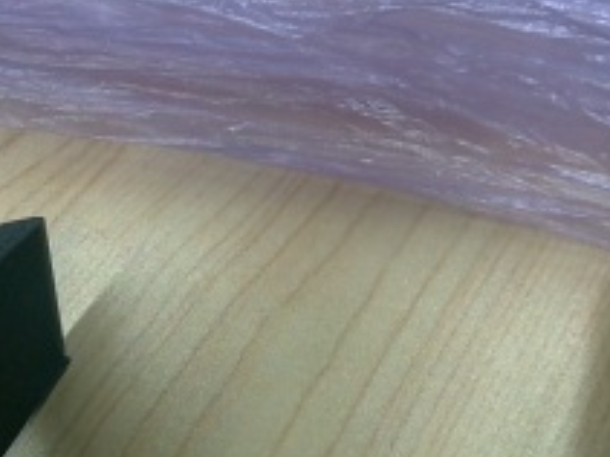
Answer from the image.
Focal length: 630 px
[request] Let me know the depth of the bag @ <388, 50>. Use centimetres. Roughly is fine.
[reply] 12cm
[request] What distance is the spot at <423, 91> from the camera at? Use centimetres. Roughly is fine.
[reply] 12cm
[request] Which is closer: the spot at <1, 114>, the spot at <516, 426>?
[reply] the spot at <516, 426>
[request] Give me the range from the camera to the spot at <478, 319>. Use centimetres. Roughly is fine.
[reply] 10cm
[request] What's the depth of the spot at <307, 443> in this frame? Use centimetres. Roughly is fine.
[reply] 9cm
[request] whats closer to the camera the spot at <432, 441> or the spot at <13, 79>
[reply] the spot at <432, 441>
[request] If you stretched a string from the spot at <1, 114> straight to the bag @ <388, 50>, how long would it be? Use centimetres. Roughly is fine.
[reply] 7cm
